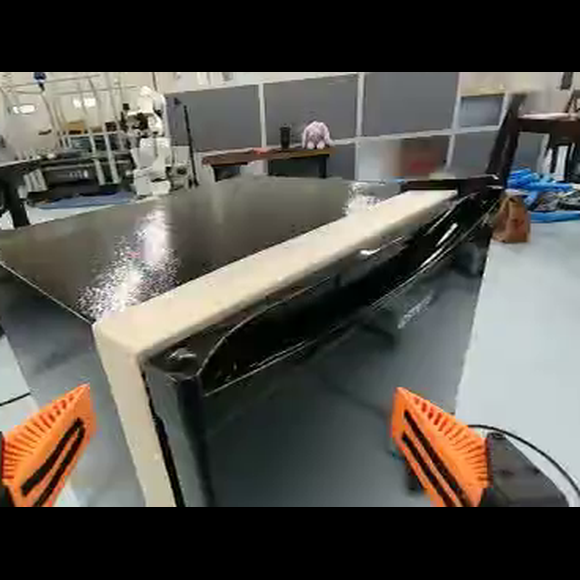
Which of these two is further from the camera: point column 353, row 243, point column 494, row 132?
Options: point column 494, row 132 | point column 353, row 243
point column 494, row 132
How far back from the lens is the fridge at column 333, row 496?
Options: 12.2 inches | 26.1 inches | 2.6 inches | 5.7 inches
12.2 inches
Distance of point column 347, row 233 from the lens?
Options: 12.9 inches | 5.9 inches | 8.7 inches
12.9 inches
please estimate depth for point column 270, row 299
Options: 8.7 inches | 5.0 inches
8.7 inches
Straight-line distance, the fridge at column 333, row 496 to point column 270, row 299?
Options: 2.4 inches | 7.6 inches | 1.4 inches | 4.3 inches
7.6 inches
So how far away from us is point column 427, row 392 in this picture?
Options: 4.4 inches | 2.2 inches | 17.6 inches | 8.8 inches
17.6 inches
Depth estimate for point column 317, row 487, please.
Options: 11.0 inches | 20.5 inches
11.0 inches
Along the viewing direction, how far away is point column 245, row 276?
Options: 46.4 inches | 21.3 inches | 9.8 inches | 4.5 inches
9.8 inches
